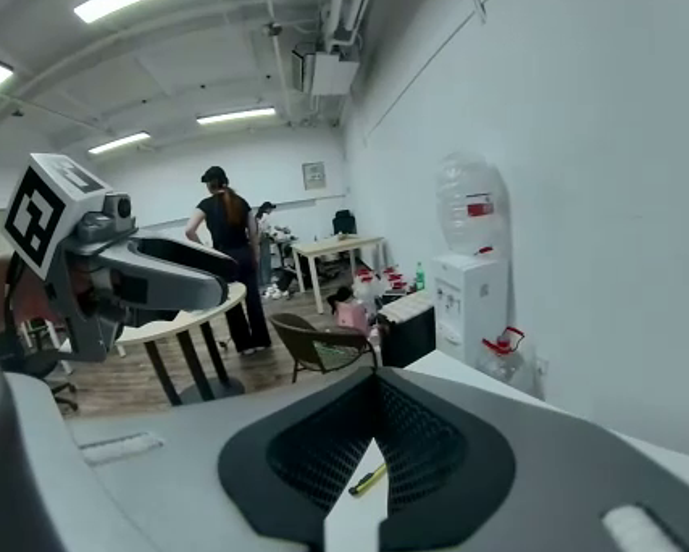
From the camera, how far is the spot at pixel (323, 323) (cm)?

267.4cm

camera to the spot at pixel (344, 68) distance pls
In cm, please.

223.7cm

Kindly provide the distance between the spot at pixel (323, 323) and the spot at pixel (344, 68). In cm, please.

290.6cm

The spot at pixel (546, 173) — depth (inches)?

27.4in

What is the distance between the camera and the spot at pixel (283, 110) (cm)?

388.6cm

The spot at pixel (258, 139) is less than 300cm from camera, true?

Nope

